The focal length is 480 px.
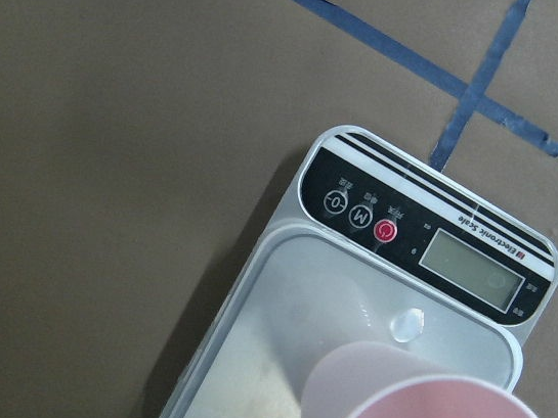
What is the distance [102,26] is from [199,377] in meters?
0.181

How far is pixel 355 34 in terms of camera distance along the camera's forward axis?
0.255 metres

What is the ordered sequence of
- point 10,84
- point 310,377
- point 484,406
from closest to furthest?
point 484,406 < point 310,377 < point 10,84

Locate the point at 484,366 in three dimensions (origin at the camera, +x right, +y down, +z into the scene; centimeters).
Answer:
(10.1, 7.7, 23.2)

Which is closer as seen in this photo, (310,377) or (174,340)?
(310,377)

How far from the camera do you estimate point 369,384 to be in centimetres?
17.3

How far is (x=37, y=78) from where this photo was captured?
0.242 meters

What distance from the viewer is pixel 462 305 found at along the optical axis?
23.1cm

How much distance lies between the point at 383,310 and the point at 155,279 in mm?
118

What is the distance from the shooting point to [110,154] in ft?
0.807

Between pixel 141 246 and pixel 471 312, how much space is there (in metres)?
0.169

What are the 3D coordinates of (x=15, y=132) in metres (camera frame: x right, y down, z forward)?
(-0.133, -0.039, 0.242)

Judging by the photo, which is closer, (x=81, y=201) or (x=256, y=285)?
(x=256, y=285)

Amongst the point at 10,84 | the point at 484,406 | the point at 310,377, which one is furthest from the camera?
the point at 10,84

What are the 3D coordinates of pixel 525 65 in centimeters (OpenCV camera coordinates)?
(13.6, -7.9, 26.4)

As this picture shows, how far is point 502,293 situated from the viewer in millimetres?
247

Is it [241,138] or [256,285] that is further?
[241,138]

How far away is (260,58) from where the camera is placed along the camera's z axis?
25.1cm

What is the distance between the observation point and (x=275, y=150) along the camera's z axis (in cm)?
25.3

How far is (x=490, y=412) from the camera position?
181mm

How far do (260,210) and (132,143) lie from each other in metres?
0.075

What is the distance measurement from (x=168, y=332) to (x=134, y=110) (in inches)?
4.64

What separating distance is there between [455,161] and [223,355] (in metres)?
0.160
